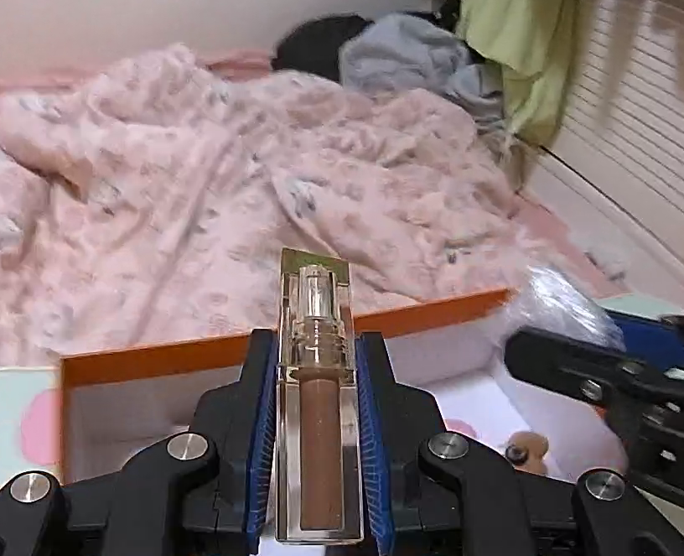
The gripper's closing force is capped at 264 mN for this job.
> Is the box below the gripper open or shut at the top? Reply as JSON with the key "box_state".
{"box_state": "open"}
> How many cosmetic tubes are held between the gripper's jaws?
One cosmetic tube is held between the jaws.
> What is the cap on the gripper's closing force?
264 mN
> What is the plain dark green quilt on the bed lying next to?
The quilt isn't plain dark green; it is pale pink with a print, and it lies next to a heap of grey and black fabric.
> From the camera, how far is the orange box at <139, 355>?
20.5 cm
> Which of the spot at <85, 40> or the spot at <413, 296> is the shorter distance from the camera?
The spot at <413, 296>
